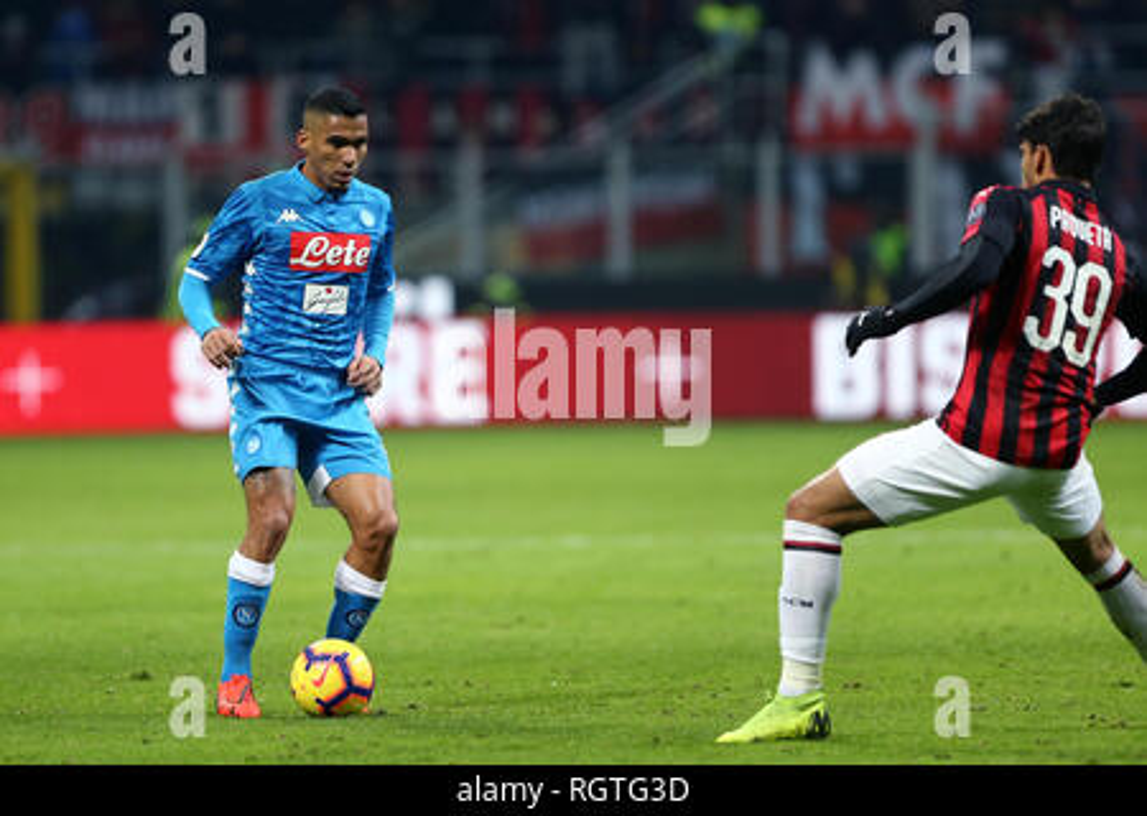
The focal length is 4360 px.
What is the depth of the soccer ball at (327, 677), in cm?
1307.0
